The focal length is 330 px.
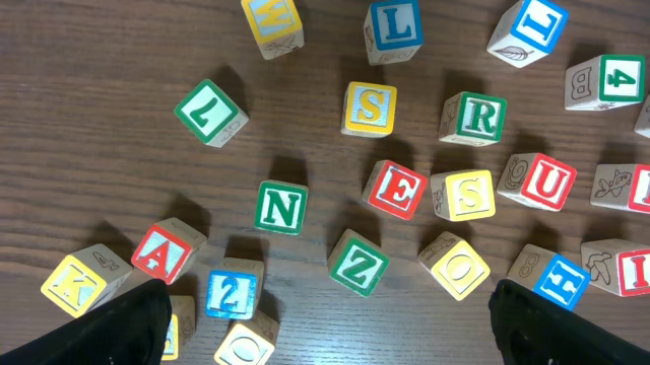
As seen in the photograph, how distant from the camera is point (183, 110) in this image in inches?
7.89

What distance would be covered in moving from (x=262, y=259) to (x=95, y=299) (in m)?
0.106

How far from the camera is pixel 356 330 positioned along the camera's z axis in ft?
0.791

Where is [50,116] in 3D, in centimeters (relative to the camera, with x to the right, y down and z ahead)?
(-19.3, -4.7, 22.7)

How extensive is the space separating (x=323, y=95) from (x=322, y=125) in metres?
0.021

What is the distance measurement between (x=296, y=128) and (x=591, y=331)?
0.197 meters

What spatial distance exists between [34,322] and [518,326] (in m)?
0.304

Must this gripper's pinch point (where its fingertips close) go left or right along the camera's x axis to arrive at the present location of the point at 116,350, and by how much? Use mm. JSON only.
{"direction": "left", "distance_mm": 47}

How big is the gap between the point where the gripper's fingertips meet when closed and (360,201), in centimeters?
14.6

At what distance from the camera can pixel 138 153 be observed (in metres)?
0.230

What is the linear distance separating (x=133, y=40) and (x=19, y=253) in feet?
0.560

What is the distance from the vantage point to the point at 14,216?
0.229m

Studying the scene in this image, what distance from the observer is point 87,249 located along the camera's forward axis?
0.706 ft

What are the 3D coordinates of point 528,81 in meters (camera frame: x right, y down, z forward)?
(0.147, -0.074, 0.238)

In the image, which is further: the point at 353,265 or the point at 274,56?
the point at 274,56

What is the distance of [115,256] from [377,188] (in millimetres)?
188

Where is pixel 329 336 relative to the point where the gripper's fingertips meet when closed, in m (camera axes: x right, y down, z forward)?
(0.002, 0.079, 0.145)

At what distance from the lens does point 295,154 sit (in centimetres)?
23.4

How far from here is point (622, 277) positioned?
0.215m

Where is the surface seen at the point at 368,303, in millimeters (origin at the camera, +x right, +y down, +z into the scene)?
(30, 88, 240)

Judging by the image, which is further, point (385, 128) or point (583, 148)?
point (583, 148)

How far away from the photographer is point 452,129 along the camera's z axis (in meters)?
0.213

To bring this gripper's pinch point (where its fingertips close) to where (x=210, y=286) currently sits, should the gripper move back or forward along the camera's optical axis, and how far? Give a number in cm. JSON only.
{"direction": "forward", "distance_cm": 10.9}

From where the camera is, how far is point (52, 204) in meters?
0.229

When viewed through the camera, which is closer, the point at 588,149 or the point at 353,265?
the point at 353,265
